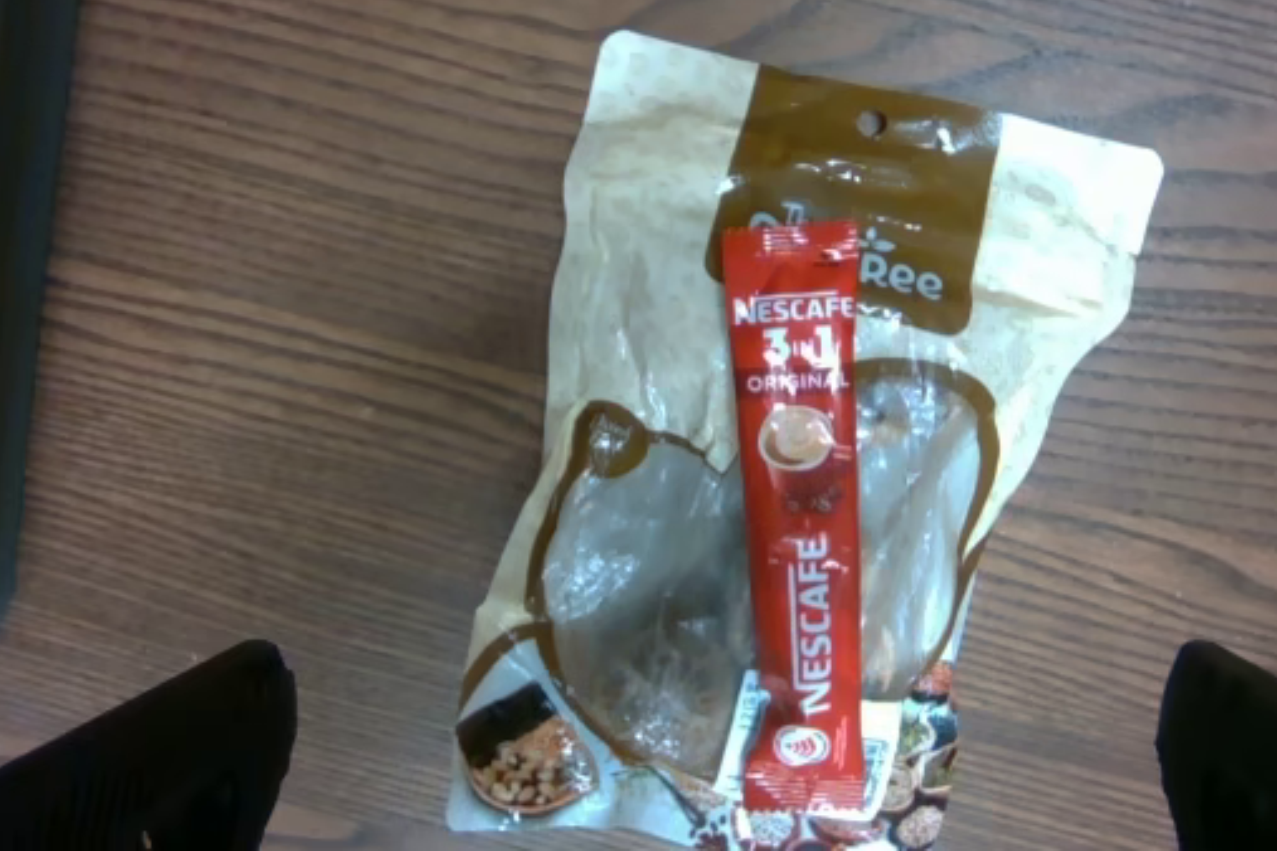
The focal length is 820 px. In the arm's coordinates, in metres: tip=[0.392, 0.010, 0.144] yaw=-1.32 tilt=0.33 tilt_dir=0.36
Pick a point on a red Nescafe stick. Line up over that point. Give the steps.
Red Nescafe stick: at (802, 550)
Where the gripper would land: (726, 468)
Gap right in the picture ≈ 0.020 m
Gap up in the picture ≈ -0.019 m
Picture right, in the arm's axes = (cos(yaw), sin(yaw)) = (cos(-1.32), sin(-1.32)) = (0.248, -0.969)
Picture up, in the arm's axes = (-sin(yaw), cos(yaw)) = (0.969, 0.248)
Move = gap right * picture right + gap up * picture up = 0.020 * (0.248, -0.969) + (-0.019) * (0.969, 0.248) = (-0.013, -0.024) m
New position = tip + move = (0.392, 0.010) + (-0.013, -0.024) = (0.379, -0.014) m
Distance to move = sqrt((-0.013)^2 + (-0.024)^2) = 0.027 m
Lined up to begin with (within 0.02 m)? 0.027 >= 0.02, so no
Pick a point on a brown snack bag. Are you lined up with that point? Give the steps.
Brown snack bag: at (635, 449)
Where the gripper would land: (726, 468)
Gap right in the picture ≈ -0.024 m
Gap up in the picture ≈ 0.003 m
Picture right, in the arm's axes = (cos(yaw), sin(yaw)) = (cos(-1.32), sin(-1.32)) = (0.248, -0.969)
Picture up, in the arm's axes = (-sin(yaw), cos(yaw)) = (0.969, 0.248)
Move = gap right * picture right + gap up * picture up = -0.024 * (0.248, -0.969) + 0.003 * (0.969, 0.248) = (-0.003, 0.024) m
New position = tip + move = (0.392, 0.010) + (-0.003, 0.024) = (0.389, 0.034) m
Distance to move = sqrt((-0.003)^2 + 0.024^2) = 0.024 m
Lined up (within 0.02 m)? 0.024 >= 0.02, so no
